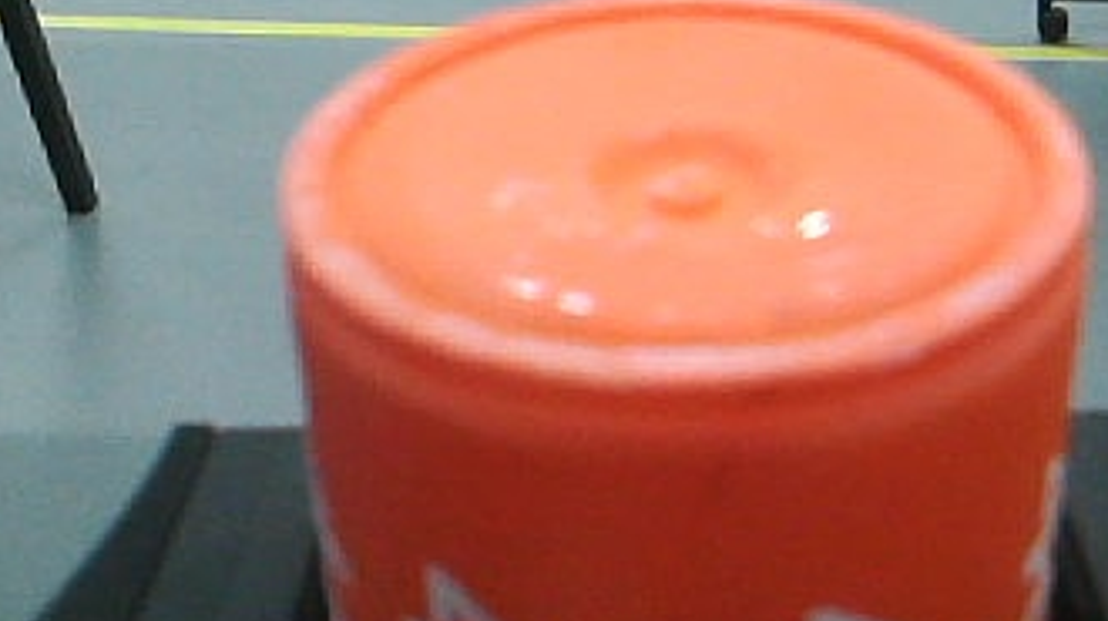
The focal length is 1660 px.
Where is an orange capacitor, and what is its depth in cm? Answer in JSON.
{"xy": [686, 283], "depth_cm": 7.7}
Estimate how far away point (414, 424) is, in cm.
7.6
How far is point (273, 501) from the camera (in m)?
0.095
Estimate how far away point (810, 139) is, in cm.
8.8
